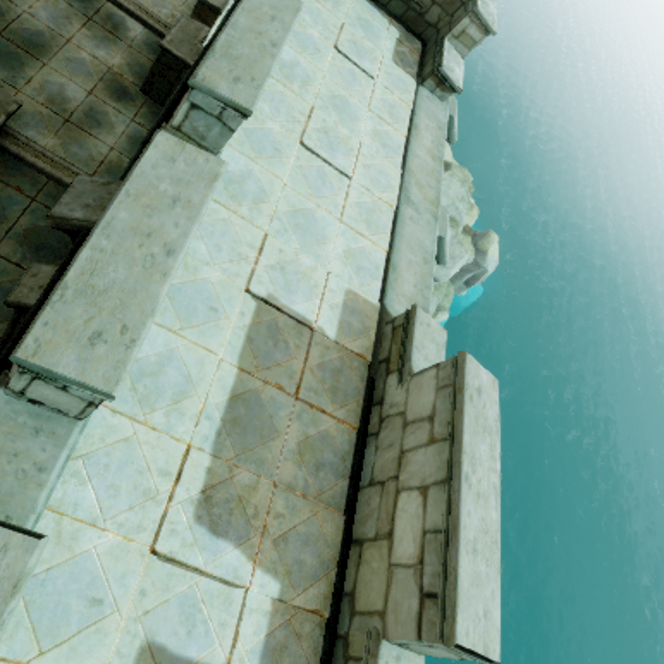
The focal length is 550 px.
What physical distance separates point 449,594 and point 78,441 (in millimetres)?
3051

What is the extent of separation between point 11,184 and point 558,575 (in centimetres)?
5806

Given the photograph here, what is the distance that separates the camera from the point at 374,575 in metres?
5.17

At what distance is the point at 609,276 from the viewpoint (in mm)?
80178

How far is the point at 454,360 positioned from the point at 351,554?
2.06 metres

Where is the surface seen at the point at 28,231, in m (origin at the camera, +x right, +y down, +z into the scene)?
(-5.39, -1.82, 9.35)

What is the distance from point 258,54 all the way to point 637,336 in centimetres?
8890

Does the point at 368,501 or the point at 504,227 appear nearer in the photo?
the point at 368,501

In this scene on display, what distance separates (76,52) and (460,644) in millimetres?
12496

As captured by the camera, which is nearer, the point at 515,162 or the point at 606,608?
the point at 606,608

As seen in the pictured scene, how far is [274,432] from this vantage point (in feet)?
18.2

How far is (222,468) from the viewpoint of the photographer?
201 inches

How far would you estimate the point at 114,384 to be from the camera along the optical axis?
3.36 m

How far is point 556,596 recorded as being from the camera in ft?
181

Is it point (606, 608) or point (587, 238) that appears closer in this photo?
point (606, 608)

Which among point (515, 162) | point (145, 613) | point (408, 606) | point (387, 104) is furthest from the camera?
point (515, 162)

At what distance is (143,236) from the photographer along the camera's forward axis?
12.6ft

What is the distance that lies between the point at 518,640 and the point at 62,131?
57783 mm

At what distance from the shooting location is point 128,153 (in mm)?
11001

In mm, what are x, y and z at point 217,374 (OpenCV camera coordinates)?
(-1117, 366, 5388)

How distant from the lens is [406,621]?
4652mm

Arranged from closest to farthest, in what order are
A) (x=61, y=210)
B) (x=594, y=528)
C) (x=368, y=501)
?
(x=61, y=210), (x=368, y=501), (x=594, y=528)

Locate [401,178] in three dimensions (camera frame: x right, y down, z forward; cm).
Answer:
(107, -244, 836)
